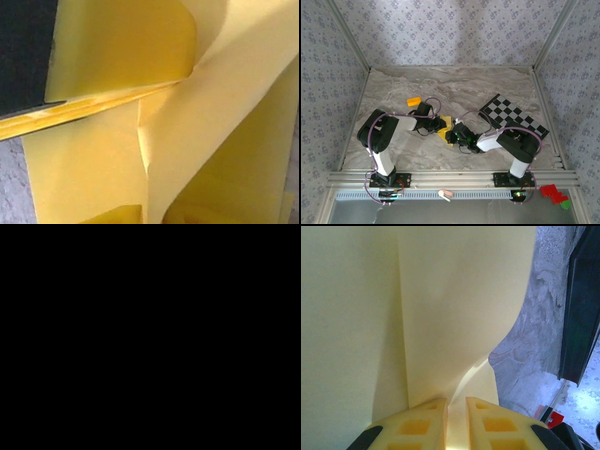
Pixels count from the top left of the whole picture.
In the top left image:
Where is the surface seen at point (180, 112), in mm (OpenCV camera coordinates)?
(8, 0, 100)

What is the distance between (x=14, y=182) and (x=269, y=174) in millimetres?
93

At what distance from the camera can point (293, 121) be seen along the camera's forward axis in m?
0.09

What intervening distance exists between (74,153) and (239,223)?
2.33 inches

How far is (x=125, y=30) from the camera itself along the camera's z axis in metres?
0.07

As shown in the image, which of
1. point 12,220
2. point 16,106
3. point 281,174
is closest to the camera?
point 16,106

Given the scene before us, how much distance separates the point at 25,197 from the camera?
13.8cm

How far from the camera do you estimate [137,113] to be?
0.361 ft

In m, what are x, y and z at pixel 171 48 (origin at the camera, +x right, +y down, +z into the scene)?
(0.005, -0.014, 0.084)

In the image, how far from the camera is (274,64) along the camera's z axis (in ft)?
0.29

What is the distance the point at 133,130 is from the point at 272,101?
0.04m

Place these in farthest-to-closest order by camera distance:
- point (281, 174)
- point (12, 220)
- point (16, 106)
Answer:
1. point (12, 220)
2. point (281, 174)
3. point (16, 106)

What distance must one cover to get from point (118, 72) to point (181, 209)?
0.119 feet

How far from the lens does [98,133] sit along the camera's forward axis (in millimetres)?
118

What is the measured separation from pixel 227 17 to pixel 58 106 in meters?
0.05

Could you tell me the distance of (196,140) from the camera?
0.10m

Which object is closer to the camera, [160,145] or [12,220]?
[160,145]

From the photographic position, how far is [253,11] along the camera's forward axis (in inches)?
3.62

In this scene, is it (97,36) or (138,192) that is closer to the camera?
(97,36)

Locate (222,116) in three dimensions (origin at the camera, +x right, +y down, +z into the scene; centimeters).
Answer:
(1.7, 0.1, 9.3)

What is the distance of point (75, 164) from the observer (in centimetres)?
12.1
